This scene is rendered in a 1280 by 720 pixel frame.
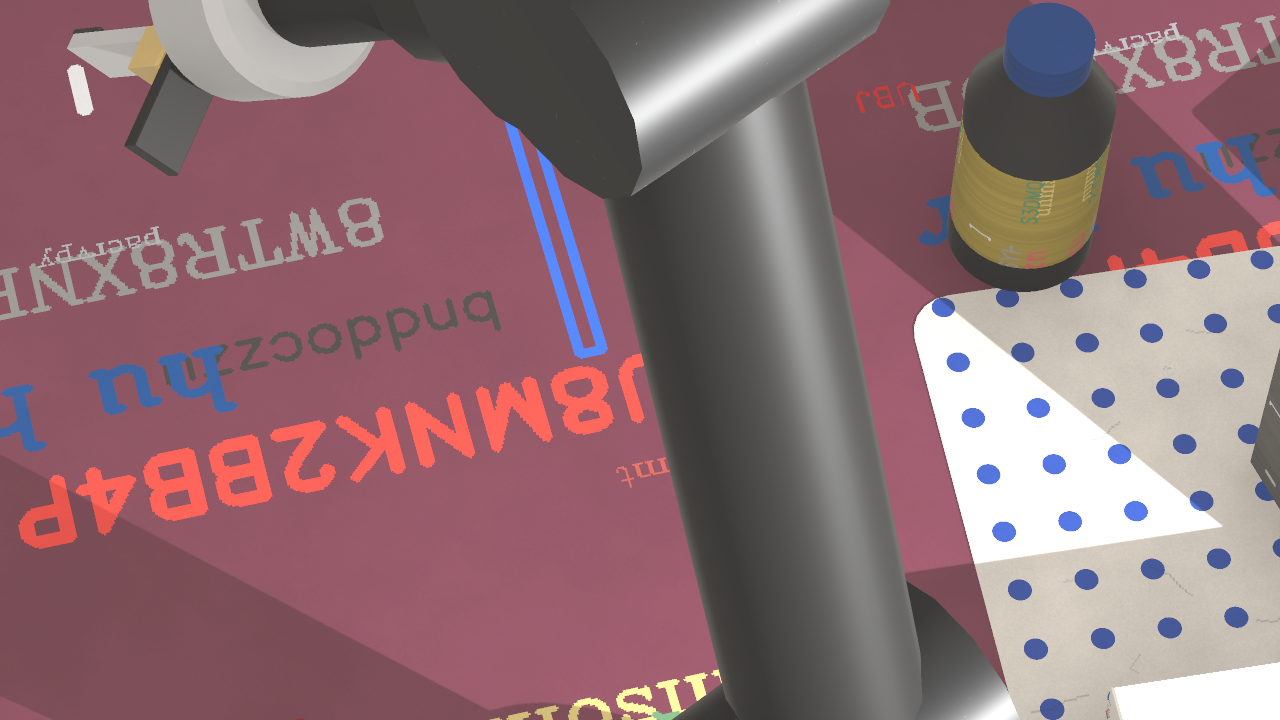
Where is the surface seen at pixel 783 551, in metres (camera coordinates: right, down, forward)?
(0.039, 0.052, 1.253)

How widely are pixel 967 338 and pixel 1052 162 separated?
85 millimetres

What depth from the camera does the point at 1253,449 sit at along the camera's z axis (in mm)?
1579

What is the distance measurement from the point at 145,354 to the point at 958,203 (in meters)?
0.29

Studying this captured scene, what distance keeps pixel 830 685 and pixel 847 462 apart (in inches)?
3.16

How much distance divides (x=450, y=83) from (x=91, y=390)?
180 mm

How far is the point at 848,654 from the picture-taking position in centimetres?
128.5

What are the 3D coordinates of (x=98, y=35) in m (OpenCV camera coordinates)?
(-0.175, -0.105, 1.481)

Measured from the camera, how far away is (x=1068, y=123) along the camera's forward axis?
1.55 metres

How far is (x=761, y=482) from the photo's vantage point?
1.23 m

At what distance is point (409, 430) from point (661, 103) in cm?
48.6

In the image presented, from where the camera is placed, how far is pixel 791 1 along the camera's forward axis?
1.13m

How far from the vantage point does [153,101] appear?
4.702ft

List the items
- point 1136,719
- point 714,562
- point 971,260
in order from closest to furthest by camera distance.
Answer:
point 714,562, point 1136,719, point 971,260

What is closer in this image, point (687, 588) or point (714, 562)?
point (714, 562)

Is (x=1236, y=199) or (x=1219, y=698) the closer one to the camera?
(x=1219, y=698)

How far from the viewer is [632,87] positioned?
1.11 metres

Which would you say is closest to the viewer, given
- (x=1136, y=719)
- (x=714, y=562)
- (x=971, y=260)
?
(x=714, y=562)

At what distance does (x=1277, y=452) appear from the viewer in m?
1.56

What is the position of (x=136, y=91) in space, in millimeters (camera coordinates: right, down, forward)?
(-182, -97, 1661)

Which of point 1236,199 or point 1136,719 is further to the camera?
point 1236,199

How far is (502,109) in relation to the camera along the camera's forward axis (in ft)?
4.33

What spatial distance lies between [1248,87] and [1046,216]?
0.13 m
